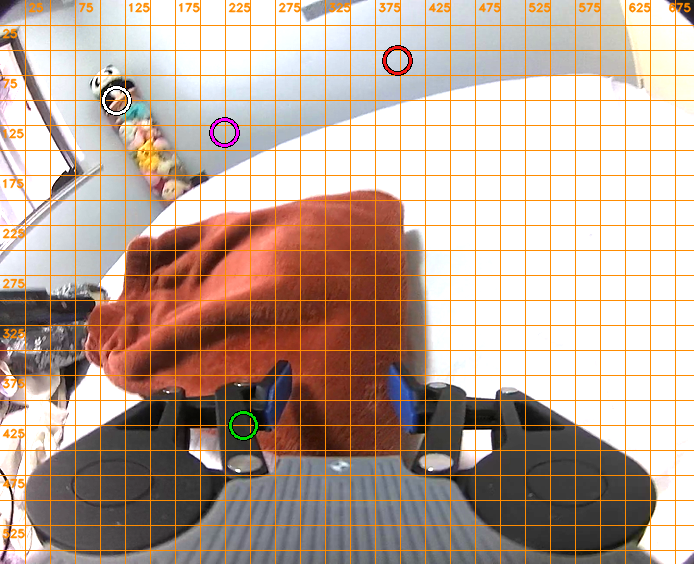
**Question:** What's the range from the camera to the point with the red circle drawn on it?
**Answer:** ~1.31 meters.

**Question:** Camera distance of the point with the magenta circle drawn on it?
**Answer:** ~1.75 meters.

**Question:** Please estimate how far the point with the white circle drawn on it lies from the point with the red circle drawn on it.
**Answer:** ~1.79 meters.

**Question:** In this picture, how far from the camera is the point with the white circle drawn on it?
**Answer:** ~1.45 meters.

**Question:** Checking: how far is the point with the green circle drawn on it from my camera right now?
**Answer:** ~0.07 meters.

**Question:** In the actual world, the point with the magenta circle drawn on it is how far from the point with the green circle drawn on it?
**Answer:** ~2.11 meters.

